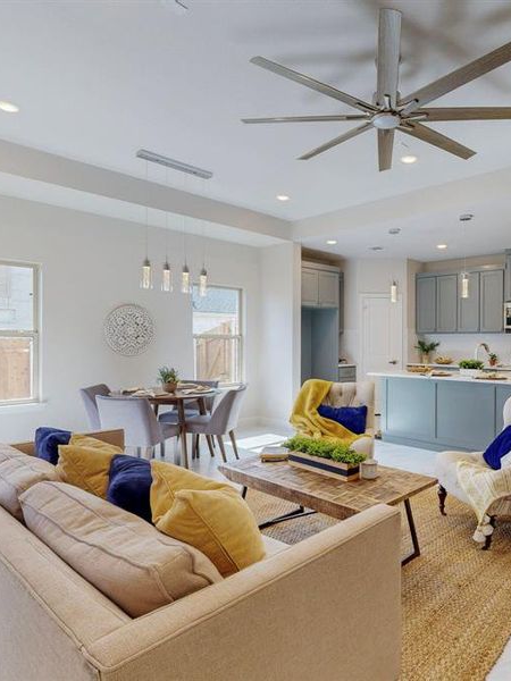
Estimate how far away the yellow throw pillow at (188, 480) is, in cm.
148.4
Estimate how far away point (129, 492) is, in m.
1.585
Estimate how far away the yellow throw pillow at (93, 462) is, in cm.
179.2
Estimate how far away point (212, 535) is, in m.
1.209
